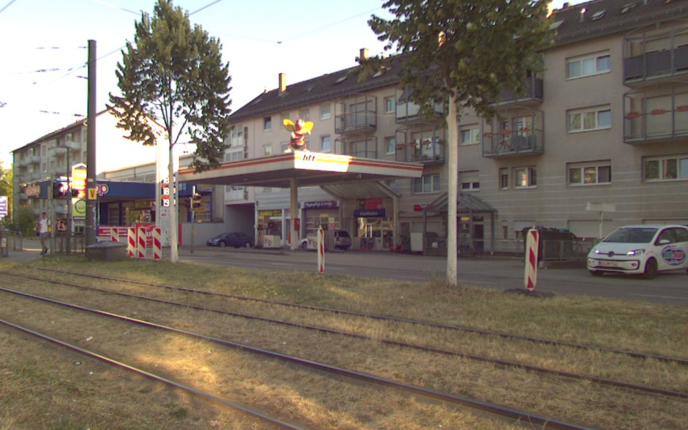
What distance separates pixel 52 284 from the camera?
13.6m

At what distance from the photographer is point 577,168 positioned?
35.8 meters

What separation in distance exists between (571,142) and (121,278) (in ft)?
91.7

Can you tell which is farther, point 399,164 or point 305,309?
point 399,164

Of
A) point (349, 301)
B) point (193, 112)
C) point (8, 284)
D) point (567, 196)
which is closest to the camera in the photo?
point (349, 301)

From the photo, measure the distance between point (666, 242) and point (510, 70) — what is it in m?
9.69

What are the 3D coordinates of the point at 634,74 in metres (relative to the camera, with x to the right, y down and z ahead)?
(14.37, -6.89, 32.28)

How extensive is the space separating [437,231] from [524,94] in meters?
30.1

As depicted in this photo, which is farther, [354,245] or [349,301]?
[354,245]

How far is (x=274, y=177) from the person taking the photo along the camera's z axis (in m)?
37.3

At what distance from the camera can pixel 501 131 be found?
38561mm

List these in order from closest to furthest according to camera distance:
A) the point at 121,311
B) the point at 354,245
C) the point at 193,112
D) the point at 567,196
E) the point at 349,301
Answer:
the point at 121,311
the point at 349,301
the point at 193,112
the point at 567,196
the point at 354,245

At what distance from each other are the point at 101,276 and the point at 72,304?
610 centimetres

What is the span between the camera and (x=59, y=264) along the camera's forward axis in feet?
65.0

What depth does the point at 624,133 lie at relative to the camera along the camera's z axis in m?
32.6

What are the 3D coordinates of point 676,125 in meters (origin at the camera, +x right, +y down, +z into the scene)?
(16.30, -4.30, 32.26)

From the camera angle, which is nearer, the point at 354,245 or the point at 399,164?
the point at 399,164

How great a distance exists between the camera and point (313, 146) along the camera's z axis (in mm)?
49427

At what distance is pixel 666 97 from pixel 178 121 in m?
26.3

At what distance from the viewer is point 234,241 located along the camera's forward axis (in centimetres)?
5108

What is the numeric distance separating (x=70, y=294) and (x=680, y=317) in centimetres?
1061

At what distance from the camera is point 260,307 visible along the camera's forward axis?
10307mm

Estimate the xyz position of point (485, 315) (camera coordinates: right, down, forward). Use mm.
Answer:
(2073, 1457, 9276)
